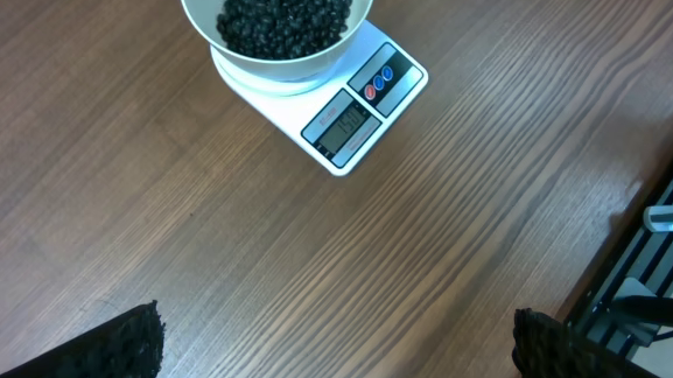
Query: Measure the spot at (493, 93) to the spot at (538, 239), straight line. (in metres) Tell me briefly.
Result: The estimated distance from the spot at (538, 239) to the spot at (493, 93) is 0.166 metres.
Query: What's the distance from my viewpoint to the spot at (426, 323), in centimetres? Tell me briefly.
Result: The camera sees the spot at (426, 323) at a depth of 36.5 centimetres.
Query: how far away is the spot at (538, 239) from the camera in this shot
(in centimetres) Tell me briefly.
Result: The spot at (538, 239) appears at a camera distance of 38.6 centimetres.
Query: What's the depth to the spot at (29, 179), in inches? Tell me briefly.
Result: The estimated depth of the spot at (29, 179) from the camera is 15.2 inches.
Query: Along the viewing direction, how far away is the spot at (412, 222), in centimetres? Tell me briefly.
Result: The range from the camera to the spot at (412, 222) is 38.6 centimetres.
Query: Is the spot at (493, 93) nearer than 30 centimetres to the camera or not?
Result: No
